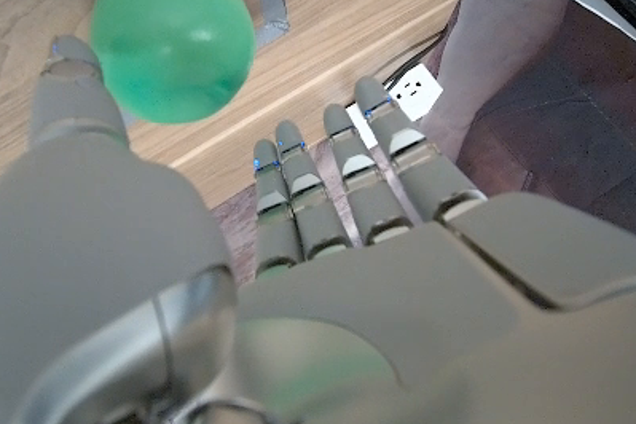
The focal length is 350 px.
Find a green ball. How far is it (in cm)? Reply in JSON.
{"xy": [171, 19], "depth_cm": 13.3}
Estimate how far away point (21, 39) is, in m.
0.172
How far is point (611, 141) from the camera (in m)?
0.465
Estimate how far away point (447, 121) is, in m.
0.522
